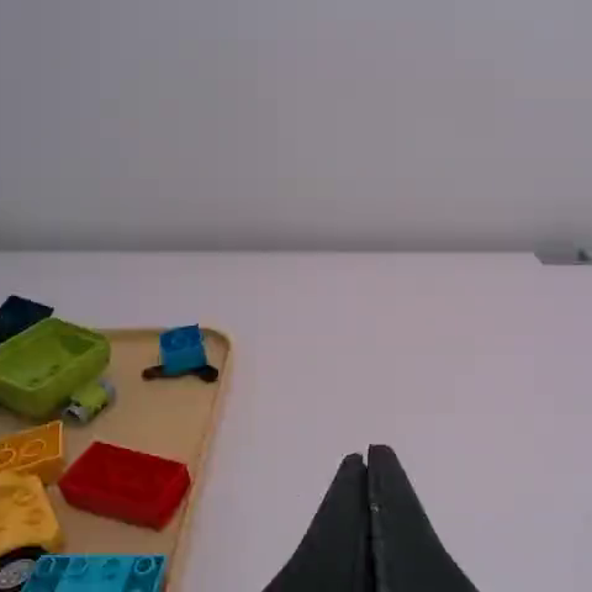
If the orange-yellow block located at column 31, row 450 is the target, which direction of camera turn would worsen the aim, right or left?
right
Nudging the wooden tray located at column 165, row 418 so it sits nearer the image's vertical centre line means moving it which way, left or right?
right
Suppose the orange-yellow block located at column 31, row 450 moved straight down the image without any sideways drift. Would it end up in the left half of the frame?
yes
